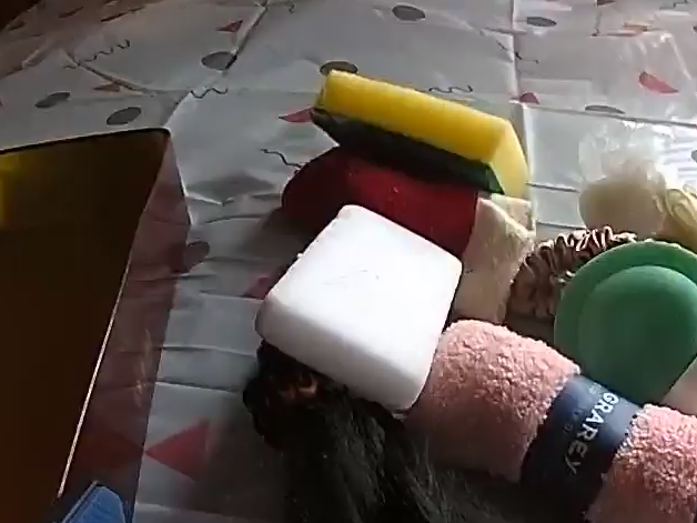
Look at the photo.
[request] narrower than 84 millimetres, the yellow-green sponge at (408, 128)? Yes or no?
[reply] yes
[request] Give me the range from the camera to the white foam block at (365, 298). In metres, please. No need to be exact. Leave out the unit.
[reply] 0.23
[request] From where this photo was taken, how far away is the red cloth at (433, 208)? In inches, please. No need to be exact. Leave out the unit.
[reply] 12
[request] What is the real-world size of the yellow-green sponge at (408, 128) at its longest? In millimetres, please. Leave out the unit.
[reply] 106
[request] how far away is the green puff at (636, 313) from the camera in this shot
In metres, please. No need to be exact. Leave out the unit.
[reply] 0.25
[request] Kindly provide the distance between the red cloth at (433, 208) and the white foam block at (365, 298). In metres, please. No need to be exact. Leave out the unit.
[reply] 0.09
